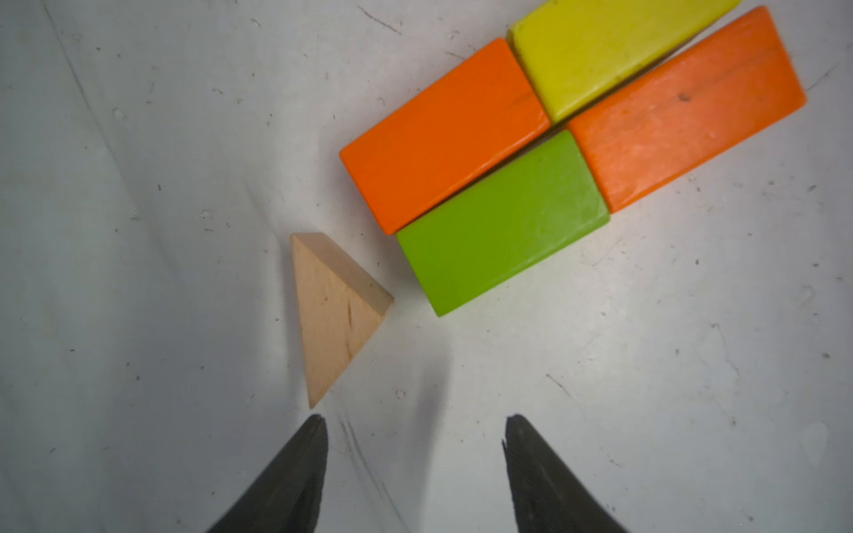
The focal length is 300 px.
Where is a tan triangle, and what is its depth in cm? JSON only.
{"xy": [344, 304], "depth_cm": 9.9}
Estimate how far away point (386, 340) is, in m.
0.13
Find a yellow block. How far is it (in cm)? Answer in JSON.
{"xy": [582, 43], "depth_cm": 8.6}
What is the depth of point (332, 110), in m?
0.12
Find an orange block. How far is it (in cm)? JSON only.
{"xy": [478, 113], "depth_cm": 9.0}
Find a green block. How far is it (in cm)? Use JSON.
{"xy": [528, 209], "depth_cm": 9.2}
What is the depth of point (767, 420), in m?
0.12
